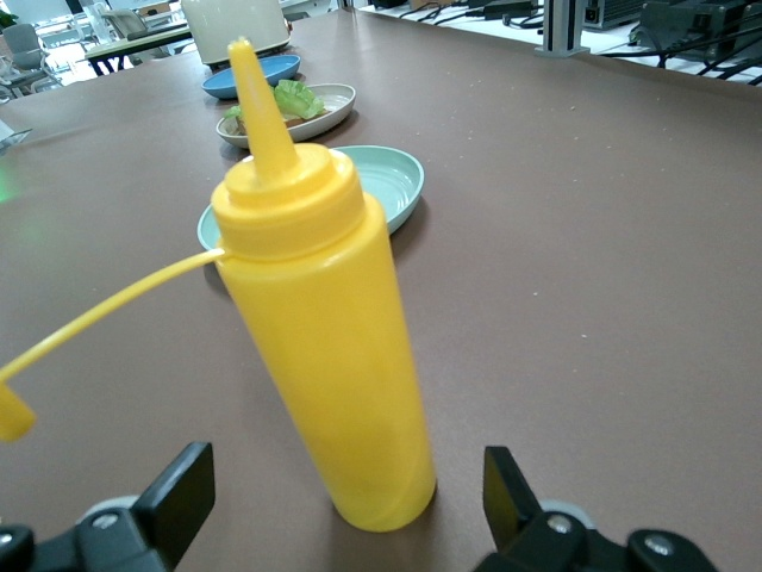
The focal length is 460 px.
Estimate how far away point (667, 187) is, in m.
0.349
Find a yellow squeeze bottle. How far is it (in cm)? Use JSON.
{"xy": [305, 268], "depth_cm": 10.6}
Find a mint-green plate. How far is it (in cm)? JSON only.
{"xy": [389, 172], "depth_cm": 43.1}
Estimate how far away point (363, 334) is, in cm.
12.3
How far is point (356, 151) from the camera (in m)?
0.463
